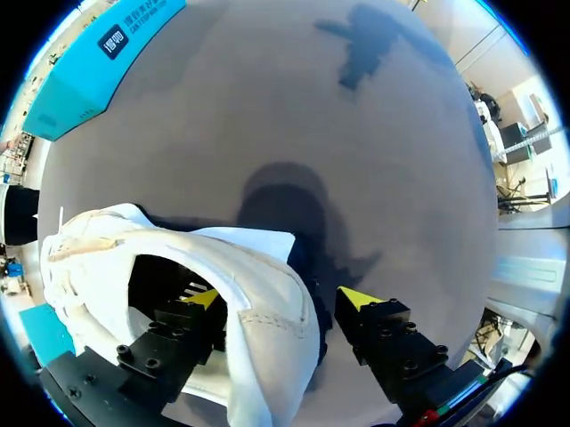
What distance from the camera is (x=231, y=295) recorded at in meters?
0.055

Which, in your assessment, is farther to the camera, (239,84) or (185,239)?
(239,84)

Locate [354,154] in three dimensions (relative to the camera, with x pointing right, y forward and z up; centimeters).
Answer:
(6.3, 15.2, 5.6)

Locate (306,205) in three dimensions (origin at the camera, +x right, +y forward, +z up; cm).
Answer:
(1.9, 14.9, 1.0)

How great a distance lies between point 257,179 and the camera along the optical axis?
0.149 metres

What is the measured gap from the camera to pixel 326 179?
0.151 m

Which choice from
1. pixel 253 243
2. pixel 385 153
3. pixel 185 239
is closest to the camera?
pixel 185 239

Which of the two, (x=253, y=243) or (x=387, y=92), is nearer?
(x=253, y=243)

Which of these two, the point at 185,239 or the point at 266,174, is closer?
the point at 185,239

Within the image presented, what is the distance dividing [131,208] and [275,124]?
0.154 meters

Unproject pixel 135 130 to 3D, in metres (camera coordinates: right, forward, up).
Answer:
(-0.169, 0.149, 0.100)

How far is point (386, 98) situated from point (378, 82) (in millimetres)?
26

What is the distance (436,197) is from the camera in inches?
6.01

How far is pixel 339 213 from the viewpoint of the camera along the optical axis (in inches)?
5.88

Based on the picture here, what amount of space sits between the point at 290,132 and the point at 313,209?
0.069m

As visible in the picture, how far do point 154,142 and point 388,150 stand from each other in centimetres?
23.4

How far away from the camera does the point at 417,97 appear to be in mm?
159

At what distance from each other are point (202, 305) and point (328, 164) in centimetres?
13.7

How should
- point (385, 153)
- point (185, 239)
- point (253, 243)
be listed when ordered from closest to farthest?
point (185, 239) → point (253, 243) → point (385, 153)

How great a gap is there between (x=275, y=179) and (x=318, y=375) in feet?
0.654

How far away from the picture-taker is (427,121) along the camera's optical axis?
15.7cm

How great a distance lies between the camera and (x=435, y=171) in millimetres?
154

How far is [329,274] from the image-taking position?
5.78 inches
